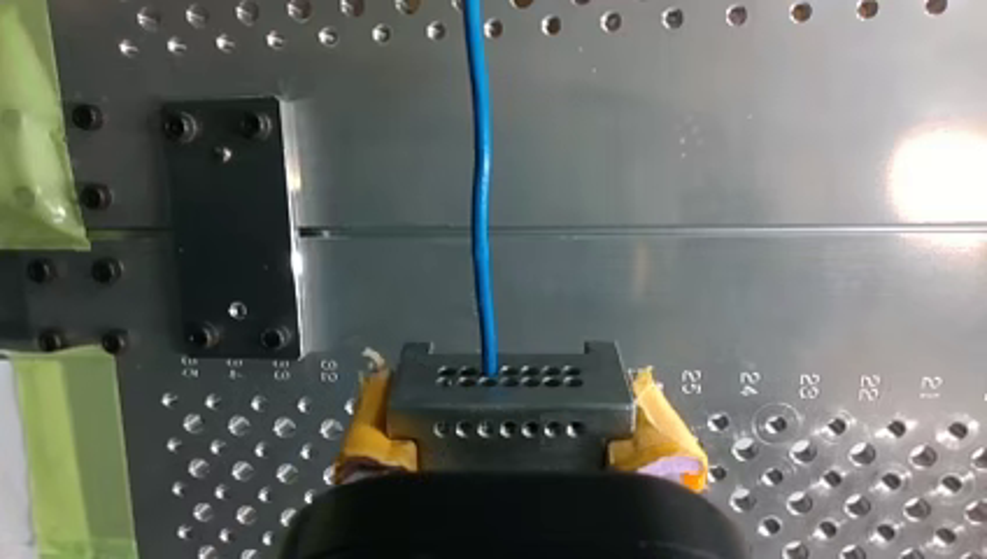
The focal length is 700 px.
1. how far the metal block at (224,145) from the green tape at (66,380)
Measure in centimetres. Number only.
12.8
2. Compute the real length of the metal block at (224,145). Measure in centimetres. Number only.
9.7
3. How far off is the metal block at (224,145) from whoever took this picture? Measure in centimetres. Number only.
26.2
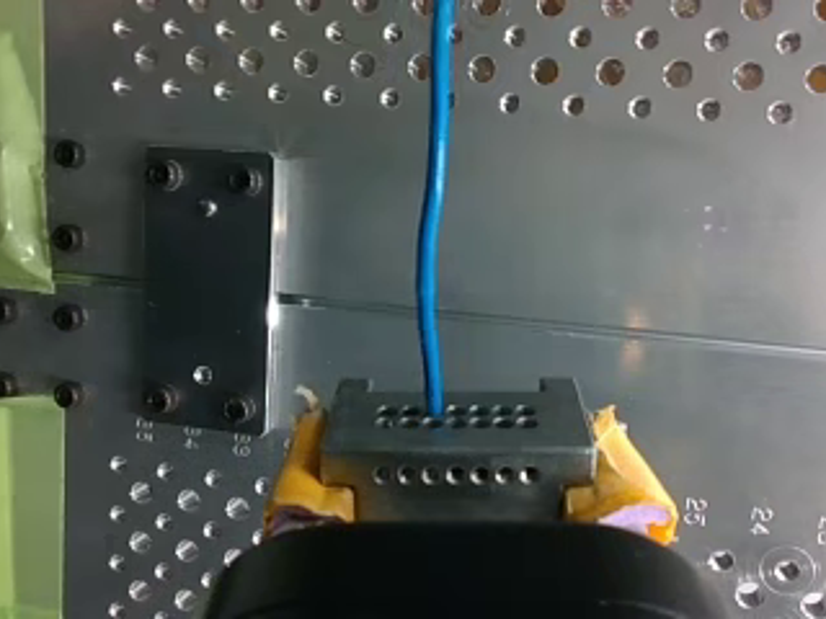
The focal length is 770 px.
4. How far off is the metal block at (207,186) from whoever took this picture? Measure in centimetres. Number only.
27.0
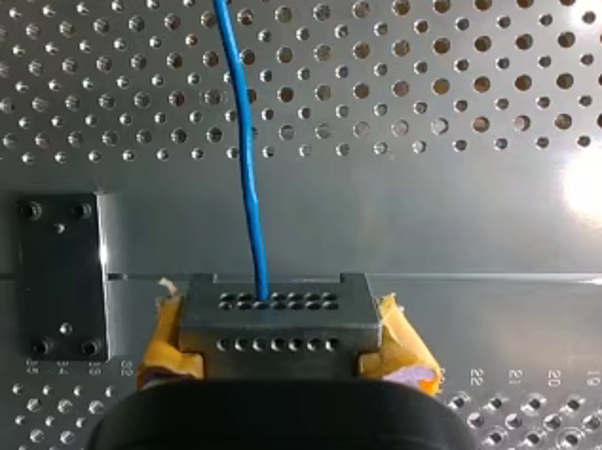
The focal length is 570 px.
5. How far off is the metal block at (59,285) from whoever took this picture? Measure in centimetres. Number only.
33.4
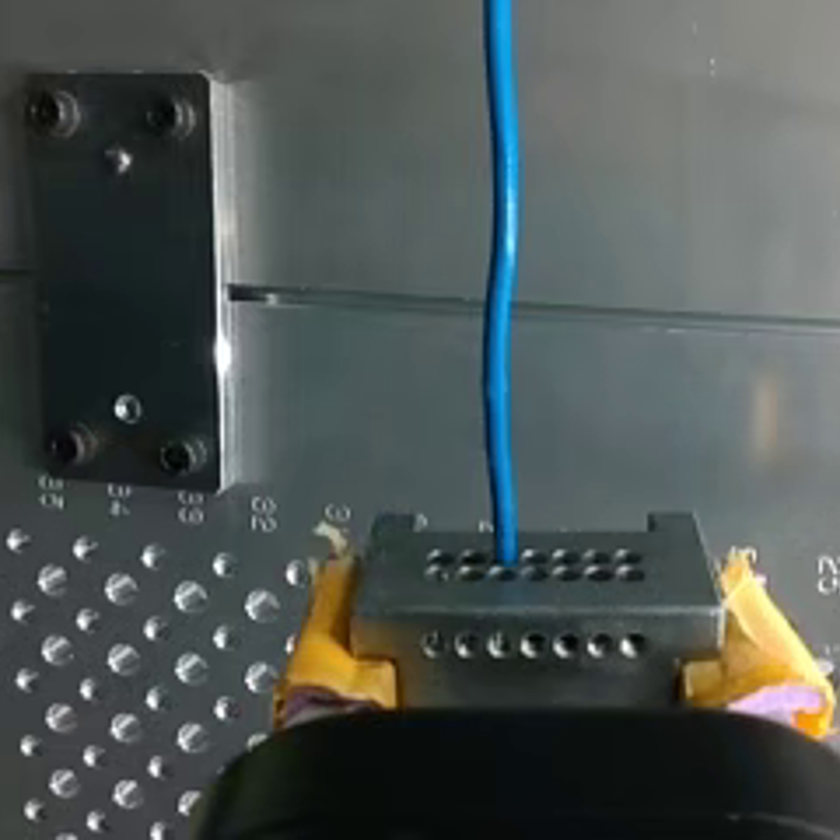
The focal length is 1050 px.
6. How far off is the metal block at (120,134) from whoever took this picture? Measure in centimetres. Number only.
24.9
